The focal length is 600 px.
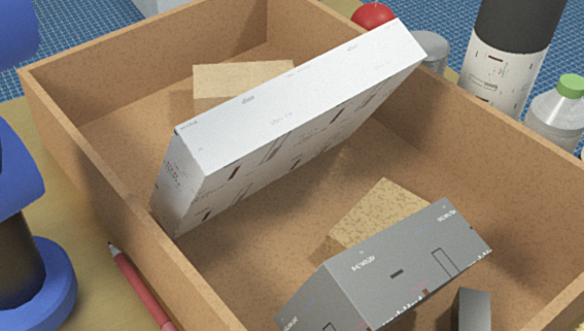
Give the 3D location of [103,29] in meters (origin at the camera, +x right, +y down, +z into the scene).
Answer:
(-0.683, -0.493, 2.134)

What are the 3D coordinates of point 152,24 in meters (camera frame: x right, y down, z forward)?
(-0.189, -0.192, 0.806)

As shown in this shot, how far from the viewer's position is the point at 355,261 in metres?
0.490

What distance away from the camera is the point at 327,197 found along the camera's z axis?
751mm

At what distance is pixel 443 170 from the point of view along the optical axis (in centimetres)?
79.3

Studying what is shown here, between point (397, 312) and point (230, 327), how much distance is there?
13.3 cm

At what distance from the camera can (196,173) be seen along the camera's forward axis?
531mm

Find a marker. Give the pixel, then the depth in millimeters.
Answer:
(144, 294), 629 millimeters

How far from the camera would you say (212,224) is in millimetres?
713

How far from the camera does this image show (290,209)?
734 millimetres

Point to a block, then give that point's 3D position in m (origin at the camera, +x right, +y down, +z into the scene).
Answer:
(471,327), at (0.171, 0.155, 0.594)

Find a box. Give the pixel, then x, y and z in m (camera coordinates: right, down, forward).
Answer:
(277, 127), at (-0.014, -0.035, 0.556)

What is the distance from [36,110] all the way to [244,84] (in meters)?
0.276

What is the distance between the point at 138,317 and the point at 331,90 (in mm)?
308

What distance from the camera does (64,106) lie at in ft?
2.576

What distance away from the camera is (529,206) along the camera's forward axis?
2.341 ft
